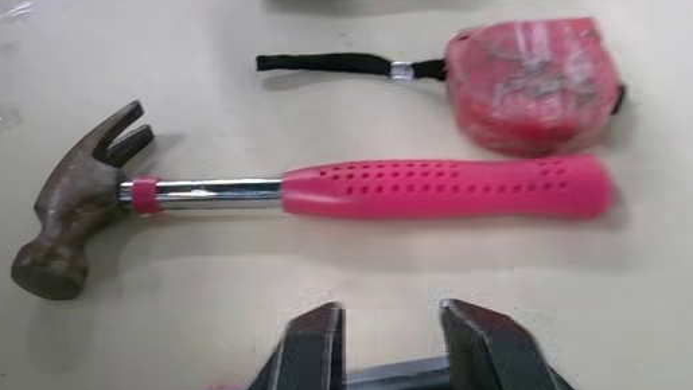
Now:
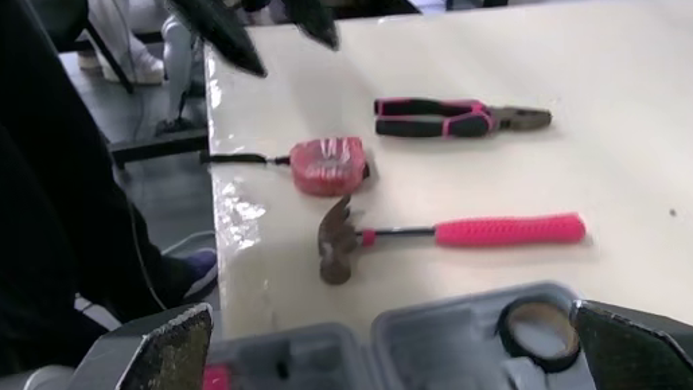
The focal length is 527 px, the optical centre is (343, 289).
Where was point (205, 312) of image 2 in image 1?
on the gripper
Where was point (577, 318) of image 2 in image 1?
on the gripper
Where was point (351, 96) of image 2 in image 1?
out of view
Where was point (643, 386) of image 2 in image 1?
on the gripper
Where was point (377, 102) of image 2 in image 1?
out of view
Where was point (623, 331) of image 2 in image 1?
on the gripper
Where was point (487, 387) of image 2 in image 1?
out of view
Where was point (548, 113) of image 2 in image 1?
out of view
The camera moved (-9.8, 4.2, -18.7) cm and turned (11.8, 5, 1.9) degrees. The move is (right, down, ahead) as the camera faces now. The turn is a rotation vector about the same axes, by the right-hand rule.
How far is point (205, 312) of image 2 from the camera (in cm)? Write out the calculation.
Same point in image 1: it moves with the camera, so can't triangulate
Depth by eye ≈ 9.8 cm
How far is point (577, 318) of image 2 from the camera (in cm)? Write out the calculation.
Same point in image 1: it moves with the camera, so can't triangulate
Depth by eye ≈ 9.8 cm
